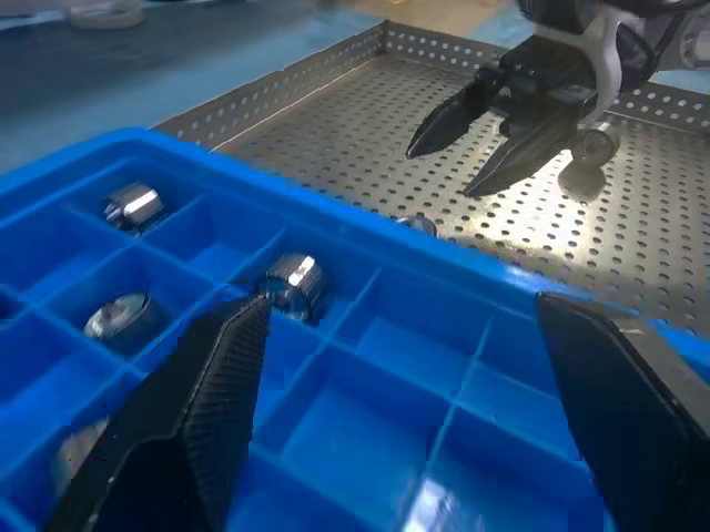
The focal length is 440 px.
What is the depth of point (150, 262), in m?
0.21
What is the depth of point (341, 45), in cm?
48.2
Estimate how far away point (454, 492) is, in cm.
16.4
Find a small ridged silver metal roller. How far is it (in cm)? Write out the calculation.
Position in the image: (294, 283)
Opposite edges: (274, 264), (322, 308)
Apparent span = √((322 - 274)² + (308 - 264)²) = 65 px
Physical span ≈ 3.2 cm
Distance = focal length × physical span / apparent span = 440 × 3.2 / 65 = 21.7 cm
